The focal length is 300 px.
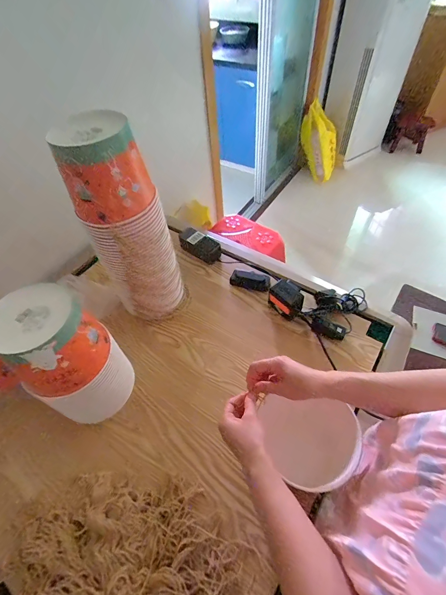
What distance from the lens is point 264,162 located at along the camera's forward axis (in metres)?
2.236

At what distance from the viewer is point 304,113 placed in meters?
2.083

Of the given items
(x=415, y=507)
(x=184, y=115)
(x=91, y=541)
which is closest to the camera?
(x=415, y=507)

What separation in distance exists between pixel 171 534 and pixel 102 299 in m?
0.540

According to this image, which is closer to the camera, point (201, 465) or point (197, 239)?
point (201, 465)

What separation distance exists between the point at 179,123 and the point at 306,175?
149.2cm

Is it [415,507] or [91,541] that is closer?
[415,507]

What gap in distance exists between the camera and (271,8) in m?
1.556

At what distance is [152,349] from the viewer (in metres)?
0.723

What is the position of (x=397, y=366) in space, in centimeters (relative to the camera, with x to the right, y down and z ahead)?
(38.9, 15.2, 66.8)

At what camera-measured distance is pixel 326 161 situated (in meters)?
2.323

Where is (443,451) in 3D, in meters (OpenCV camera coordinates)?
(0.217, 0.152, 0.296)

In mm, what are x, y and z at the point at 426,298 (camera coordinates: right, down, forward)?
(770, 2, 1137)

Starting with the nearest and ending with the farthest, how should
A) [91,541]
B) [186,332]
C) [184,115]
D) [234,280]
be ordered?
[91,541], [186,332], [234,280], [184,115]

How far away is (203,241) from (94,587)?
2.419 feet

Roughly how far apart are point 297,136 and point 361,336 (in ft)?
6.494

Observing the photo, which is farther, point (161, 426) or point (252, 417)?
point (161, 426)

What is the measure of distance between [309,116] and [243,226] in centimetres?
142.4

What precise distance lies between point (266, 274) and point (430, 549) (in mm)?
644

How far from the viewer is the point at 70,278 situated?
788 mm

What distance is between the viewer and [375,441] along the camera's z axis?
0.463 meters

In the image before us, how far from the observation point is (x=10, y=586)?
0.473m

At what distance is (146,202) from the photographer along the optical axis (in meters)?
0.556
